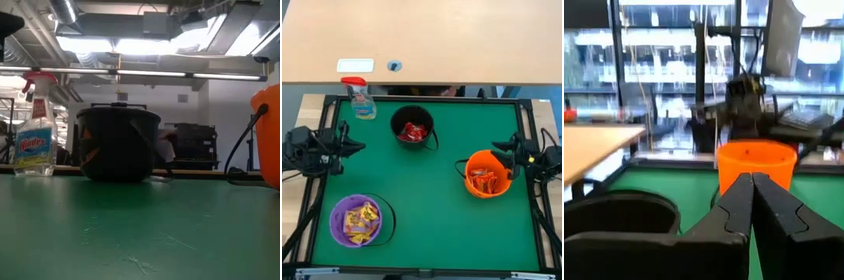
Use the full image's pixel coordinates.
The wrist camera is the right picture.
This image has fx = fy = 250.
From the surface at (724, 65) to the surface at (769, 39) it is 242.0 centimetres.
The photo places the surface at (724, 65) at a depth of 330.8 centimetres.
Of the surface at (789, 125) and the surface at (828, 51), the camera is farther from the surface at (828, 51).
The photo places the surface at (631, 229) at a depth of 38.5 centimetres.
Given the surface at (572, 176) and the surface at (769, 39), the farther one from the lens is the surface at (769, 39).
